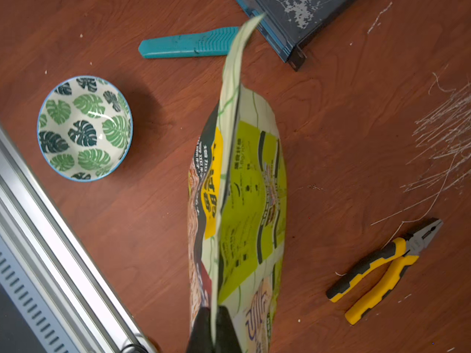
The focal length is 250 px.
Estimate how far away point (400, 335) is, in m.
0.356
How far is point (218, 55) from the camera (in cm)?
35.3
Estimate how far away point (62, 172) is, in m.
0.312
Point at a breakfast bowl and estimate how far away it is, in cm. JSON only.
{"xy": [85, 128], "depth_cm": 35.5}
